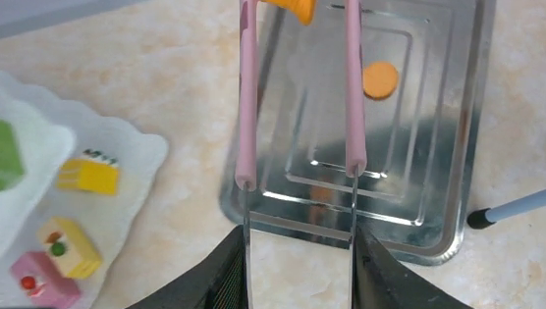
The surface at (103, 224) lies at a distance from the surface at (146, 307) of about 43 centimetres.
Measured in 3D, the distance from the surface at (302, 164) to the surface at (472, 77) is 22 centimetres.
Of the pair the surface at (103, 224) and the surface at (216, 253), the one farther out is the surface at (103, 224).
